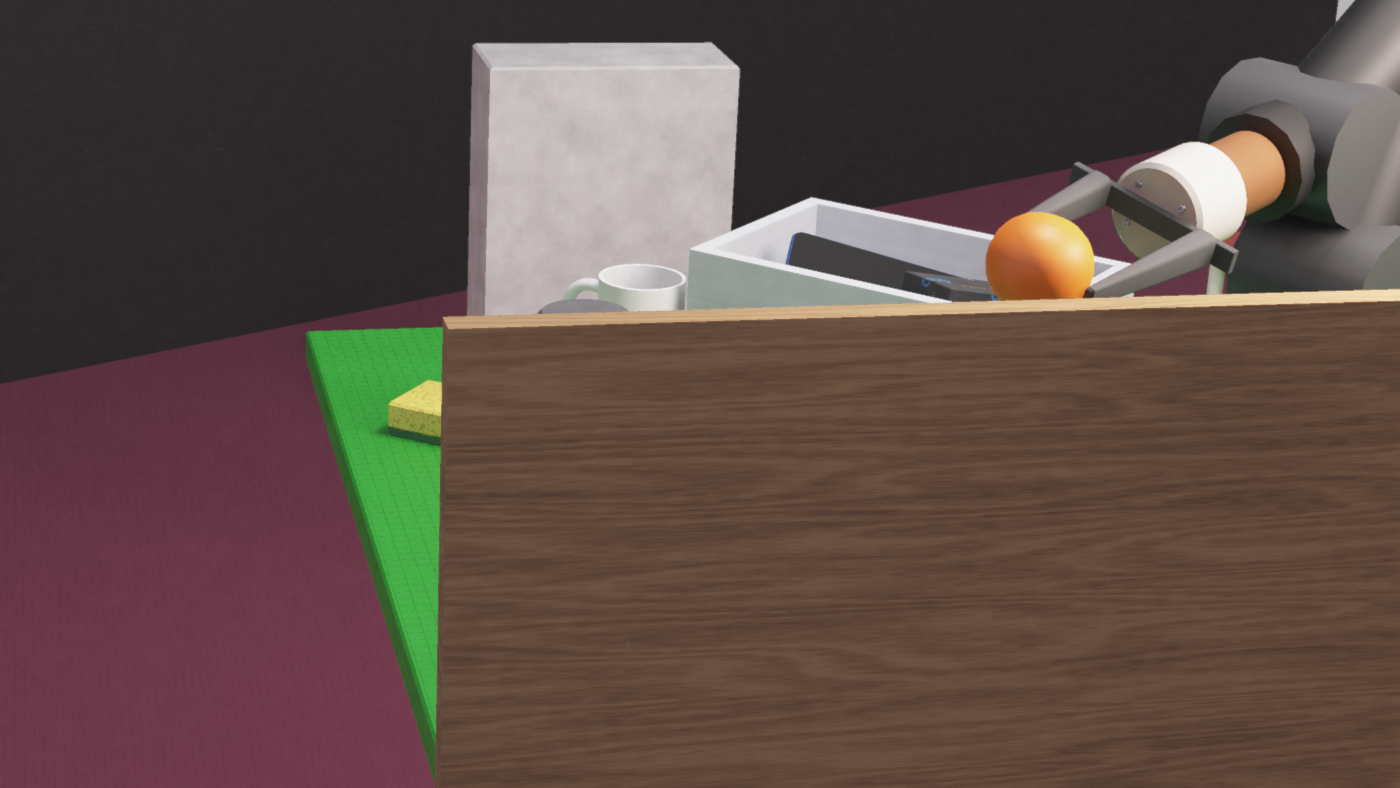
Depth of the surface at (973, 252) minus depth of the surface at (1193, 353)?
The depth gap between the surface at (1193, 353) and the farther surface at (973, 252) is 0.70 m.
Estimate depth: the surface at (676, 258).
The surface at (676, 258) has a depth from the camera of 3.92 m.
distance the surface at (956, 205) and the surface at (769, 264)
The direct distance between the surface at (956, 205) and the surface at (769, 264) works out to 4.20 m.
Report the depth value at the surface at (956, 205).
The surface at (956, 205) lies at roughly 6.21 m from the camera.
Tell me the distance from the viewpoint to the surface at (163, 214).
Seen from the camera, the surface at (163, 214) lies at a depth of 4.88 m.
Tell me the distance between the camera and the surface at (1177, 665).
The surface at (1177, 665) appears at a camera distance of 1.54 m.
